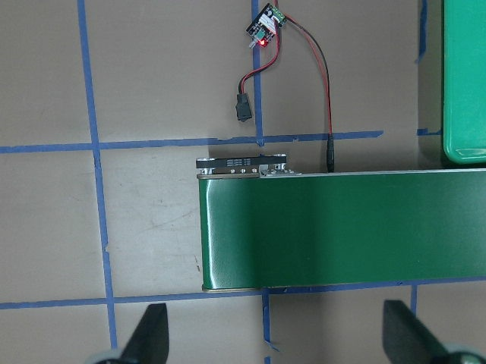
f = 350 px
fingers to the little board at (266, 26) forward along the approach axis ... 35.5 cm
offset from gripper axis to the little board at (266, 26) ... right by 1.5 cm, up by 23.6 cm
